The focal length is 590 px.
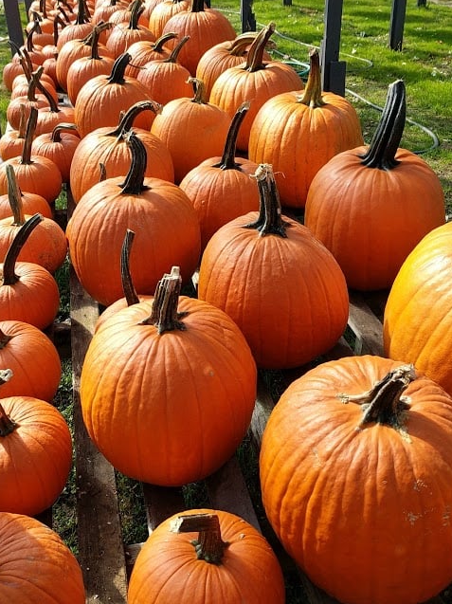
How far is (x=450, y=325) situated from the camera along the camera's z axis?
5.56ft

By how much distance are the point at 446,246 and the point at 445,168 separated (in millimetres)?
3539

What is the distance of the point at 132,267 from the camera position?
2.29 m

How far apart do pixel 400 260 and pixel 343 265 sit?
228mm

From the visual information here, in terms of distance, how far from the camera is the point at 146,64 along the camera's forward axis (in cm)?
403

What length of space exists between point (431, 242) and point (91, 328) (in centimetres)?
145

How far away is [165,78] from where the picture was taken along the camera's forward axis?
3.87m

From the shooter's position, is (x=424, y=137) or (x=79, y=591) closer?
(x=79, y=591)

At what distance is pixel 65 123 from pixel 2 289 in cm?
157

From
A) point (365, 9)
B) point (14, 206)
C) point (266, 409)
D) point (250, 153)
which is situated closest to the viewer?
point (266, 409)

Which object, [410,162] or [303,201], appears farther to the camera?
[303,201]

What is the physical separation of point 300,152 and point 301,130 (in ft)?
0.34

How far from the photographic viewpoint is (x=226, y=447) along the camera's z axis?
1.79 m

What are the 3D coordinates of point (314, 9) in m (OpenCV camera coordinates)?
(1.78, -5.89, 11.61)

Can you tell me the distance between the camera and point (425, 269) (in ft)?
5.91

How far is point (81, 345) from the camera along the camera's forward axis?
2.48 m

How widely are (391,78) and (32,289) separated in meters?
6.16

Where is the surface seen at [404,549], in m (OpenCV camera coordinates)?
(0.39, 0.55, 1.36)

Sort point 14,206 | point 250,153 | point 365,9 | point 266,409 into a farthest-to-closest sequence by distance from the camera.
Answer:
point 365,9 → point 250,153 → point 14,206 → point 266,409

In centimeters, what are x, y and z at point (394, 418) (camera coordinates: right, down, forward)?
(39, 27, 139)

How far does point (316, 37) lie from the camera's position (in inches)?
362

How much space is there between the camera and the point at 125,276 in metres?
1.88

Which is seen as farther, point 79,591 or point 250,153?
point 250,153
